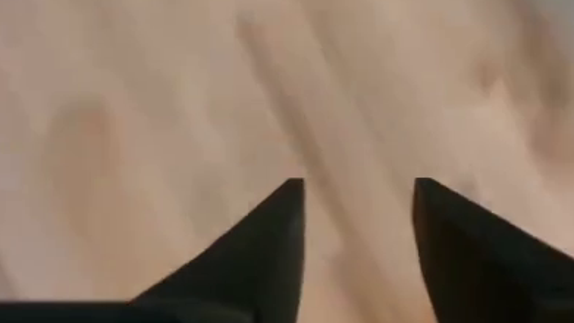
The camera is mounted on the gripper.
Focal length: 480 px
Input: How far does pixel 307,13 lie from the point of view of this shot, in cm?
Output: About 28.8 cm
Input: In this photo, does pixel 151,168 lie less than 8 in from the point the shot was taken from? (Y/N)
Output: N
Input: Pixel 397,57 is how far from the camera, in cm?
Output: About 28.9 cm
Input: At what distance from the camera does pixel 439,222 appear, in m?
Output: About 0.090 m
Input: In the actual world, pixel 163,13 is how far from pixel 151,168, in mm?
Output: About 92 mm
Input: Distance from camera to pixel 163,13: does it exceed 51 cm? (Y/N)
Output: N
